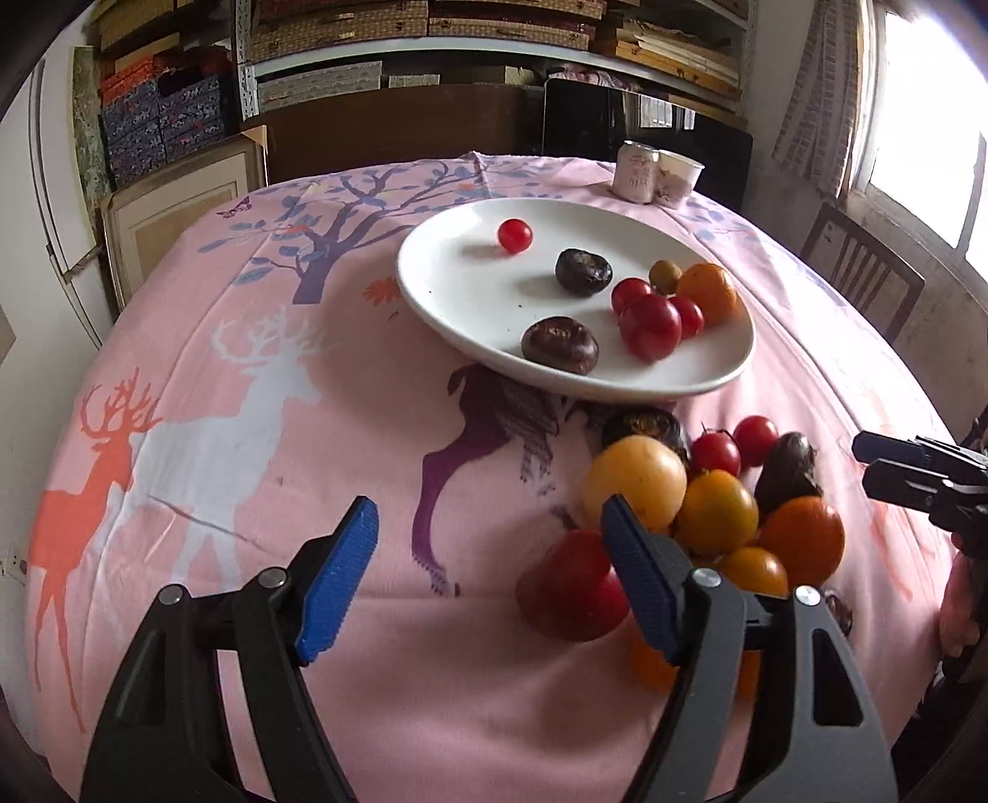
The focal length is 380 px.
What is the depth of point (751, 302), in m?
0.302
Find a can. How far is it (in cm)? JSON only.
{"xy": [636, 165], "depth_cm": 43.3}
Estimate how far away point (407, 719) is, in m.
0.098
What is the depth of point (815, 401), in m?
0.215
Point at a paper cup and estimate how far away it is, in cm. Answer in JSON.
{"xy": [677, 174], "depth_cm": 43.2}
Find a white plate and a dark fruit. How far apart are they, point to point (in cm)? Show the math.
White plate: at (478, 294), depth ~ 25.2 cm
Dark fruit: at (560, 344), depth ~ 18.9 cm
Offset across the image ~ 6.3 cm
Depth offset = 25.2 - 18.9 = 6.3 cm
Total distance = sqrt(offset across the image**2 + depth offset**2) = sqrt(6.3**2 + 6.3**2) = 8.9 cm
